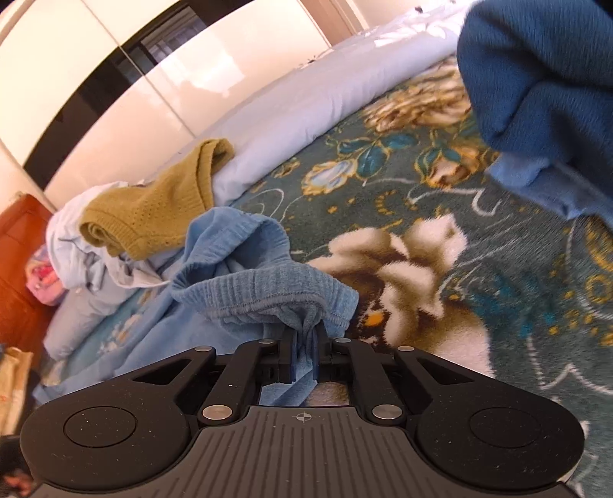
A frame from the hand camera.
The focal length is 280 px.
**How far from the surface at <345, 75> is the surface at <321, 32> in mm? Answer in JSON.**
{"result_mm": 1494}

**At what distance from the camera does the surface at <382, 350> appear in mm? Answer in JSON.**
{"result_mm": 148}

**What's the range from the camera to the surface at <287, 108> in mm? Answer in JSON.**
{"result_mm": 437}

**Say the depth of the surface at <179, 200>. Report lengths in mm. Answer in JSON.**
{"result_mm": 411}

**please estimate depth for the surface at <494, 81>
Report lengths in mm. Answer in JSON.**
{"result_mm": 99}

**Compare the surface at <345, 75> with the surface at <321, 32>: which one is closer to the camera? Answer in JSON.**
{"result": "surface at <345, 75>"}

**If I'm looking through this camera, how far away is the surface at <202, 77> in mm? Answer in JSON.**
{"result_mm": 1362}

